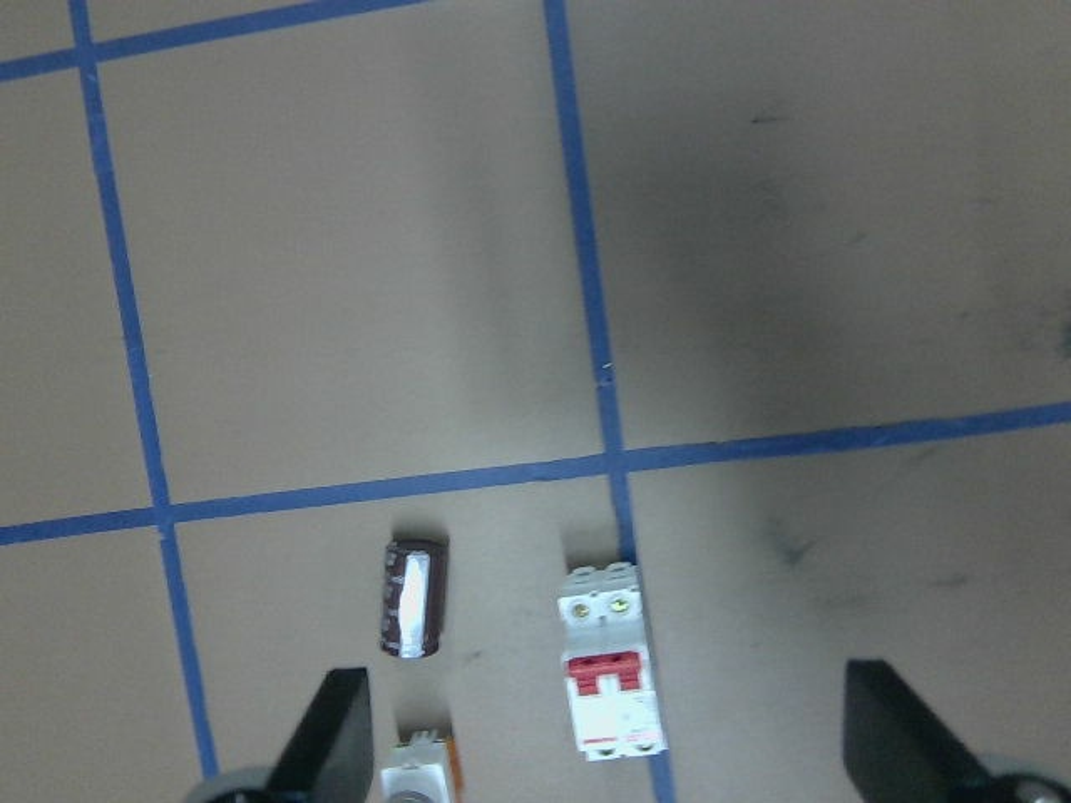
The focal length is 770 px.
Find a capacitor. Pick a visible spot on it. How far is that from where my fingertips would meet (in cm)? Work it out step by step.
Where the fingertips would meet: at (599, 682), depth ≈ 16.0 cm
Capacitor: at (414, 577), depth ≈ 37.2 cm
Ahead = object depth - fingertip depth = 37.2 - 16.0 = 21.2 cm
Right of the fingertips ≈ -7.4 cm
Down from the fingertips ≈ 2.7 cm
Distance = √(ahead² + right² + down²) = √(21.2² + (-7.4)² + 2.7²) = 22.6 cm
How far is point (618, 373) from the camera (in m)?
0.365
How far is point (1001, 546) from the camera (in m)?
0.355
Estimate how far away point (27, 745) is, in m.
0.409
